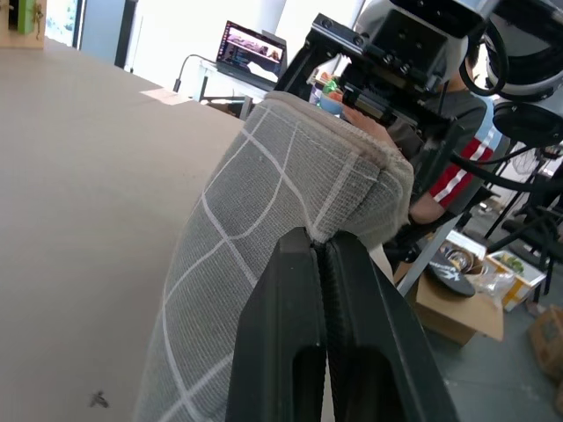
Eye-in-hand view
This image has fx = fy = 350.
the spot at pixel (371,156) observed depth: 8 centimeters
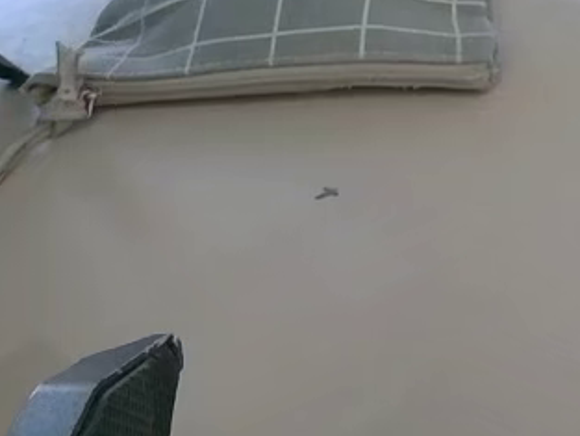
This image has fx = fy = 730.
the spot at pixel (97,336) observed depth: 23 centimeters
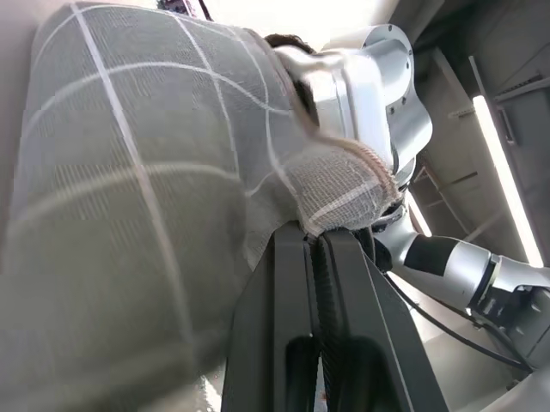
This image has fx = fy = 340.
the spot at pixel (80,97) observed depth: 9 centimeters
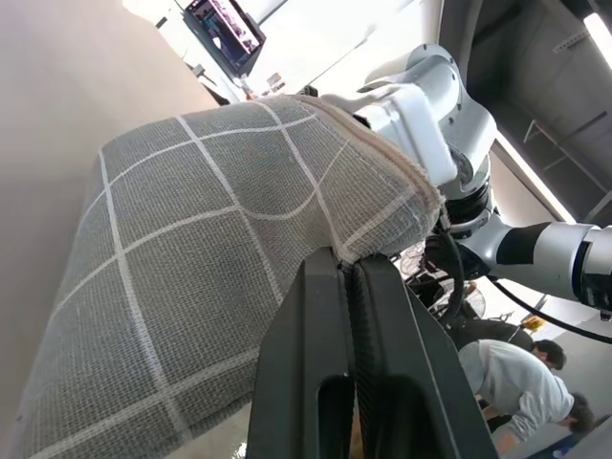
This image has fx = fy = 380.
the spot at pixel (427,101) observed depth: 15 centimeters
